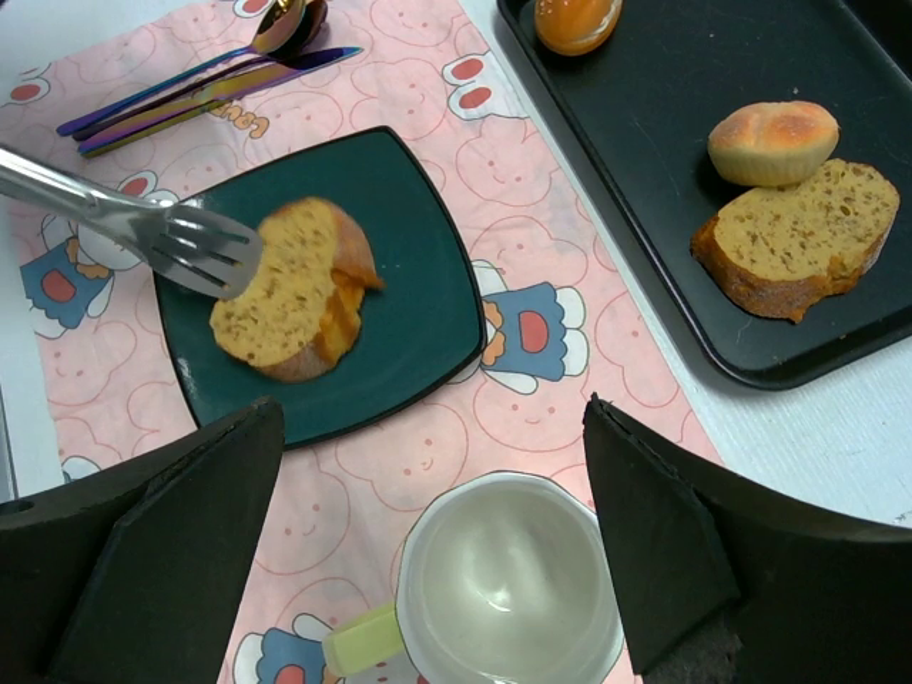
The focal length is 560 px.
The off-center distance of the white cup located at (505, 597) from the gripper centerline is 3.1 centimetres to the right.
Measured left/right from the fingertips, the plate located at (422, 331) sits 1.4 centimetres to the left.
The left/right displacement of the bread located at (784, 248) relative to the tool tip is 19.3 centimetres to the right.
